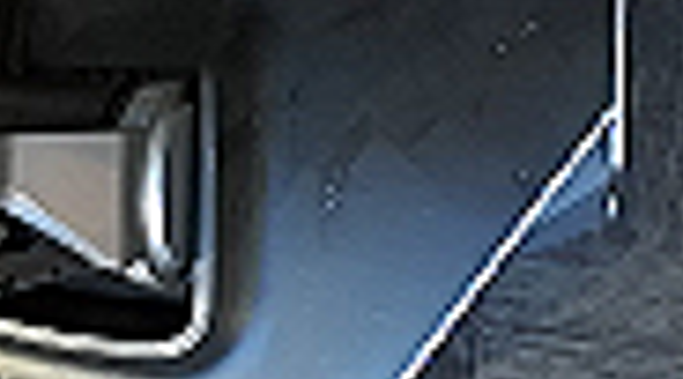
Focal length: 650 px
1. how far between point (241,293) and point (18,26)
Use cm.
27
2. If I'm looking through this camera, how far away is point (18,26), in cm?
46
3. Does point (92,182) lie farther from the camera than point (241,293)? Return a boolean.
False
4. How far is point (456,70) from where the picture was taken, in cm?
40
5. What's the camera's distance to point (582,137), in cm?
39
